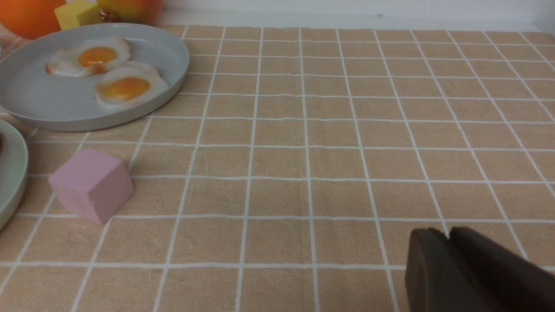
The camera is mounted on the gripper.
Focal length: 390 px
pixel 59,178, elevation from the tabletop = 0.034 m
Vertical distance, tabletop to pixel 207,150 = 0.000 m
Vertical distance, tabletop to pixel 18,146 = 0.016 m
